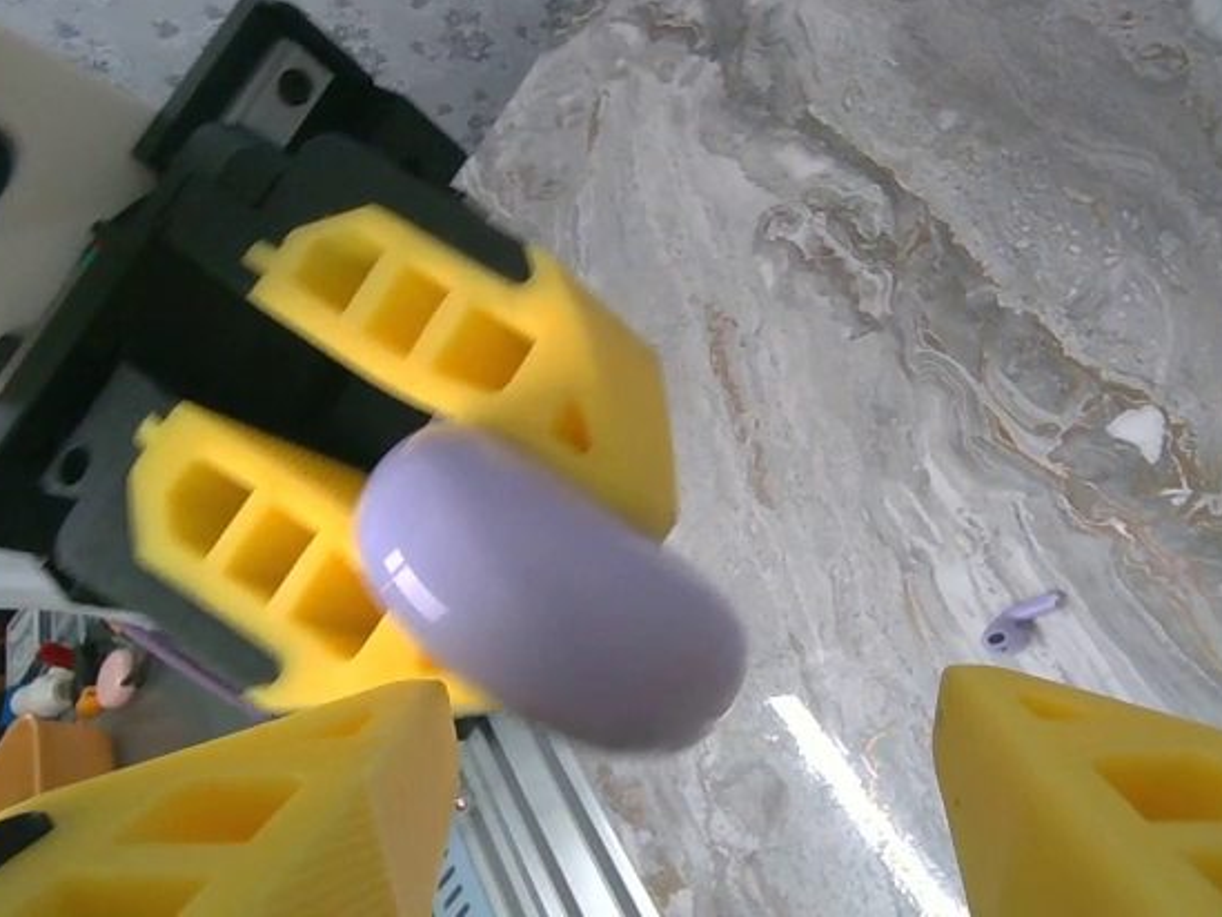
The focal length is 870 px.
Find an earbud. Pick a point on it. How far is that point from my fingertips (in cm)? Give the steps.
Where the fingertips would meet: pixel (694, 712), depth ≈ 9.4 cm
Earbud: pixel (1009, 633), depth ≈ 32.5 cm
Forward = object depth − fingertip depth = 32.5 − 9.4 = 23.1 cm
Right of the fingertips ≈ 12.0 cm
Down from the fingertips ≈ 5.9 cm
Total distance = √(forward² + right² + down²) = √(23.1² + 12.0² + 5.9²) = 26.7 cm
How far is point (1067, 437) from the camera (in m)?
0.339
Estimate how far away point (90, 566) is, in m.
0.120
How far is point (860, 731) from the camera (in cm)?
35.5
